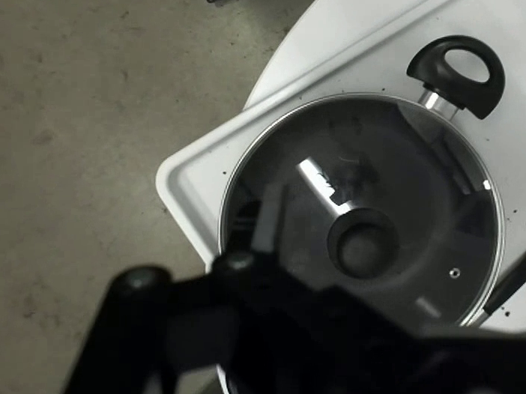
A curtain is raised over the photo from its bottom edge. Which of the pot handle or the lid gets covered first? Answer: the lid
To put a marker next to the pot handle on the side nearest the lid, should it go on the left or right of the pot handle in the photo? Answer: left
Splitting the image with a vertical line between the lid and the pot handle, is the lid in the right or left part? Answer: left
